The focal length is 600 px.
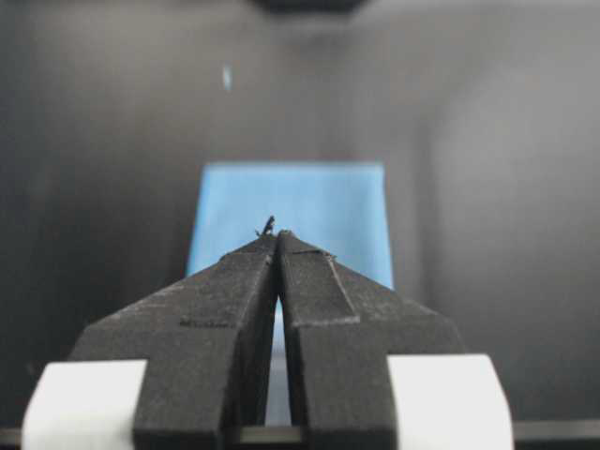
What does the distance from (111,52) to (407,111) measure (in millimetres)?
286

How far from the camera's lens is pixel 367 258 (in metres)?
0.455

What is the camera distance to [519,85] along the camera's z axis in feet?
1.733

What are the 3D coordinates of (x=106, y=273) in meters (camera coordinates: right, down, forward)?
(-0.141, 0.040, 0.460)

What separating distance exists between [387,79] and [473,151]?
10.5cm

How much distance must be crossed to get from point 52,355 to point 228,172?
0.196 m

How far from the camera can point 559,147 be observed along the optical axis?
1.612 ft

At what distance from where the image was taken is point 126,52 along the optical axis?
570 mm

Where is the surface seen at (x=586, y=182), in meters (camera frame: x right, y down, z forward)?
(0.236, -0.031, 0.472)

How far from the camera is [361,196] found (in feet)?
1.587

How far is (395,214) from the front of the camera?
1.562 feet

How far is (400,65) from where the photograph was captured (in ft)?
1.794

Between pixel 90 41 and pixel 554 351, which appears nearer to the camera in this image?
pixel 554 351

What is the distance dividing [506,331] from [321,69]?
280 mm

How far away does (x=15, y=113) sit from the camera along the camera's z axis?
53.4cm

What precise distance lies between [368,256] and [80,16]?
38.7 cm

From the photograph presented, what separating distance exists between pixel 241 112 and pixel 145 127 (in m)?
0.084

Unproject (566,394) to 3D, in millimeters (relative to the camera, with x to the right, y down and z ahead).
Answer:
(191, 119, 408)

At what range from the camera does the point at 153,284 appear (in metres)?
0.456
